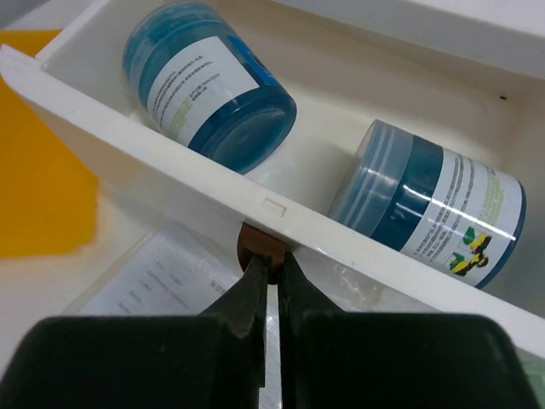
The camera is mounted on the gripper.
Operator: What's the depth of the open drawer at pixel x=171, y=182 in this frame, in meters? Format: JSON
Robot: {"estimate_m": 0.14}
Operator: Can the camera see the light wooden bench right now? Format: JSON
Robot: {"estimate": false}
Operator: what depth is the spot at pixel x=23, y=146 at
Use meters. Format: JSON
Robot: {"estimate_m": 0.35}
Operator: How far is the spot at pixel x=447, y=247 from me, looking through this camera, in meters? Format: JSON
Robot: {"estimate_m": 0.14}
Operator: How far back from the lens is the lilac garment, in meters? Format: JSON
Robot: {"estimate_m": null}
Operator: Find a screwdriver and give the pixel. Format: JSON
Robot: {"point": null}
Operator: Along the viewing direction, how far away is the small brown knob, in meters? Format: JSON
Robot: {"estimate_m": 0.13}
